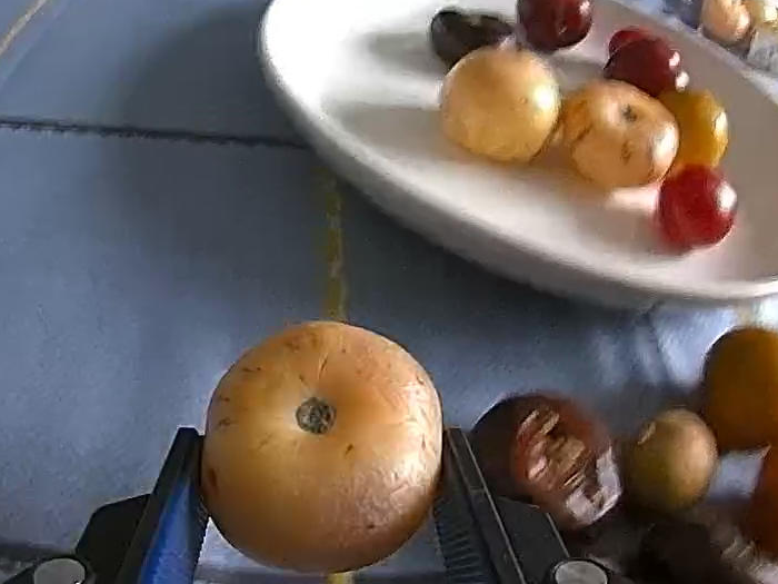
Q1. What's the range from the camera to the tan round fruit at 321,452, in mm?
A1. about 103 mm

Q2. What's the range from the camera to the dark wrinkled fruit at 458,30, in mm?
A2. about 290 mm

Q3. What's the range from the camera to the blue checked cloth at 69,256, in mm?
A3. about 203 mm

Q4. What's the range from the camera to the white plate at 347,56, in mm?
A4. about 288 mm

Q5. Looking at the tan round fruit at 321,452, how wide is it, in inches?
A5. about 1.5 in

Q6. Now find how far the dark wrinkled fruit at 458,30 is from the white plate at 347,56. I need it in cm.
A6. about 5.2 cm

